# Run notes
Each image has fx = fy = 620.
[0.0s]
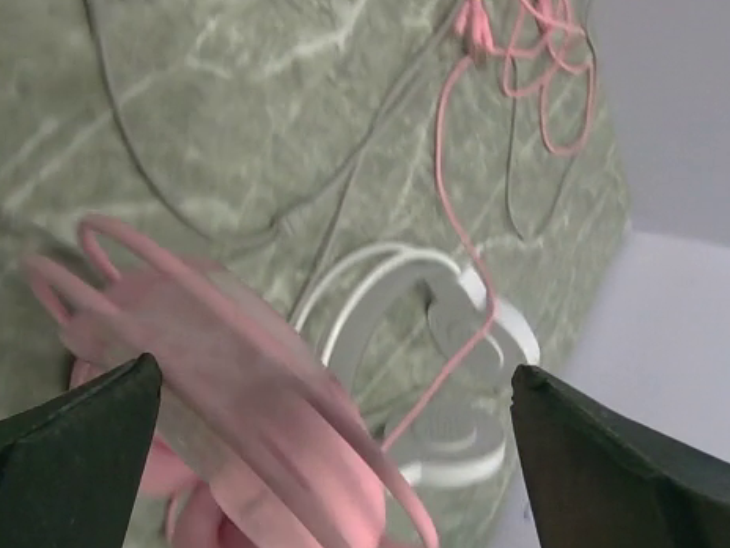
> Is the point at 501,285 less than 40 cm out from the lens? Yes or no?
No.
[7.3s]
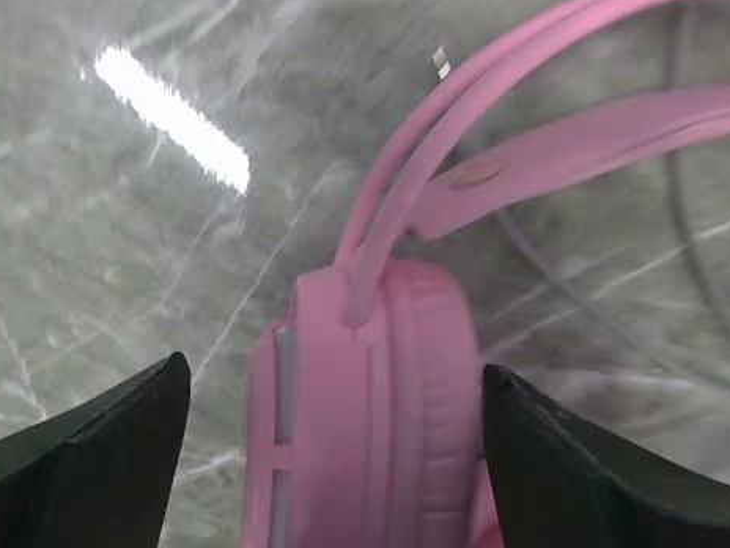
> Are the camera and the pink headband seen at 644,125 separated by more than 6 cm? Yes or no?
Yes.
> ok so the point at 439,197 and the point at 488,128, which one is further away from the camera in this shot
point at 488,128
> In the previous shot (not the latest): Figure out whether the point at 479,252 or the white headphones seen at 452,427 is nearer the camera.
white headphones seen at 452,427
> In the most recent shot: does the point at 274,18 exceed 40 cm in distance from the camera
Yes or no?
No.
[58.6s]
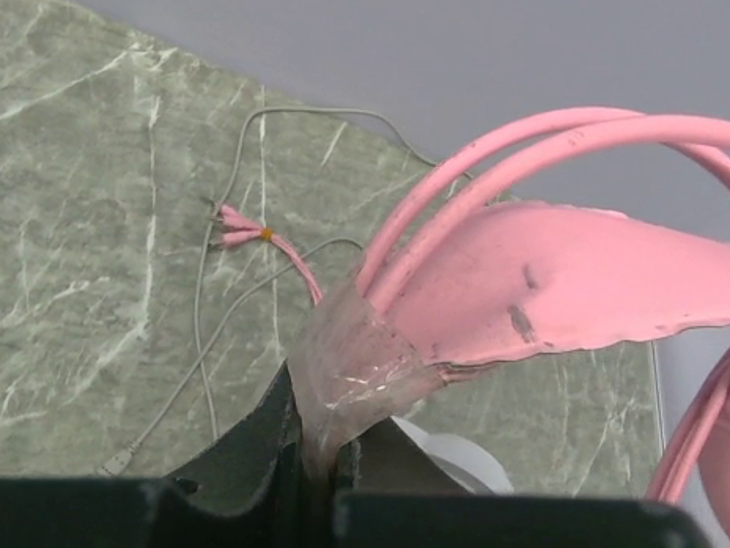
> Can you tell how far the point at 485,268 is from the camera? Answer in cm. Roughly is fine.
11
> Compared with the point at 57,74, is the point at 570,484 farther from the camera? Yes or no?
Yes.
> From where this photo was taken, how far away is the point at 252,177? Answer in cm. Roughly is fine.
56
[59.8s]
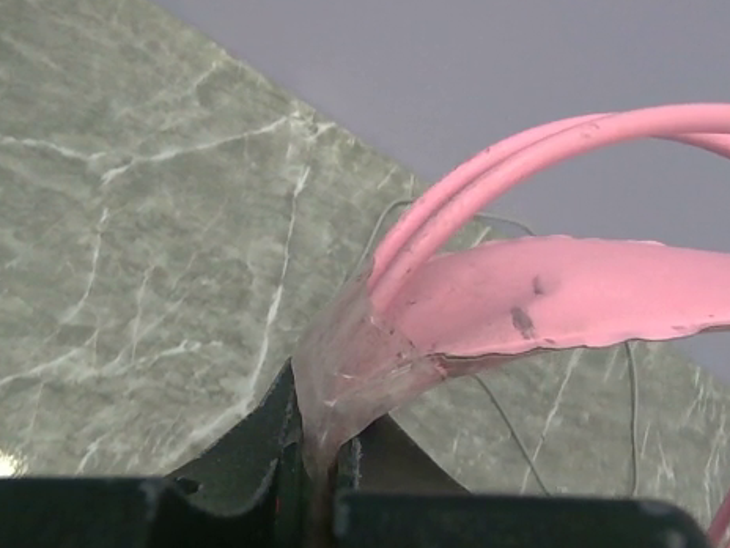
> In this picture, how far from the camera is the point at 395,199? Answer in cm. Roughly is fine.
55
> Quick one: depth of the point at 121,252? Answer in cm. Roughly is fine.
41
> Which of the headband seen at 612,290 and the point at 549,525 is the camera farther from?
headband seen at 612,290
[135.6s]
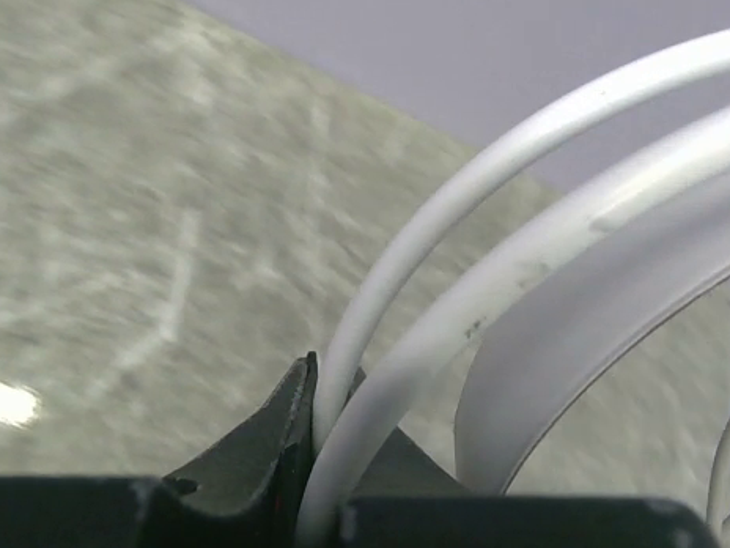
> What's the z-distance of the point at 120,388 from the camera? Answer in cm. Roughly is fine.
41
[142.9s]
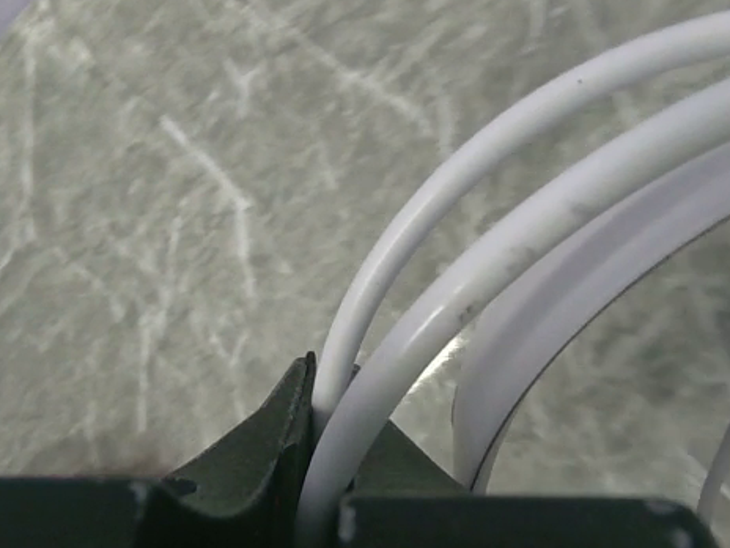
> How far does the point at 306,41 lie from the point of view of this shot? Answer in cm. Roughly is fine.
43
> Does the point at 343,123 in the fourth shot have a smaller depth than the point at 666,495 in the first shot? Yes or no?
No.
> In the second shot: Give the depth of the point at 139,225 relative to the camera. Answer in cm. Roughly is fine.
20
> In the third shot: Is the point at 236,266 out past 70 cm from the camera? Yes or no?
No.
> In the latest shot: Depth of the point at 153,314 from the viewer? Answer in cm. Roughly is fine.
44
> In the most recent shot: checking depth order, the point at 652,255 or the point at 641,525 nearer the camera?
point at 641,525
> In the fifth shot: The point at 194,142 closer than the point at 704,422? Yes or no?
Yes.
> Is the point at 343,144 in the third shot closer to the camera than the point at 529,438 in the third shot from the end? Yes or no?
No.
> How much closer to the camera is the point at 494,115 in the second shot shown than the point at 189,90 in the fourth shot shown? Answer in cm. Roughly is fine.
30
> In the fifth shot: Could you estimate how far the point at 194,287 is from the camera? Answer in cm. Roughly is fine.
45
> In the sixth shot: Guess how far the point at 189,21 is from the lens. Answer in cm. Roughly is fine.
46
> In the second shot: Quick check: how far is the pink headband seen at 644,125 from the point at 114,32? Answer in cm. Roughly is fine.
14
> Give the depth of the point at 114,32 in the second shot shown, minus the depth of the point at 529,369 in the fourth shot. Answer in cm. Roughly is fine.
-38
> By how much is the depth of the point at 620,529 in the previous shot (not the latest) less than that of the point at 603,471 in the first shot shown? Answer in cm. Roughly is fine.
6
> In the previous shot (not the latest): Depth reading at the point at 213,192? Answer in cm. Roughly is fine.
48
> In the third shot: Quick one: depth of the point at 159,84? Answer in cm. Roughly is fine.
54
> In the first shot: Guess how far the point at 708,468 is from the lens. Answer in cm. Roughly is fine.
9
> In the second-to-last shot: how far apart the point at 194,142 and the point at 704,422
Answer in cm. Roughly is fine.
61
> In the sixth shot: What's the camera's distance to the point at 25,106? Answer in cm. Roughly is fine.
49
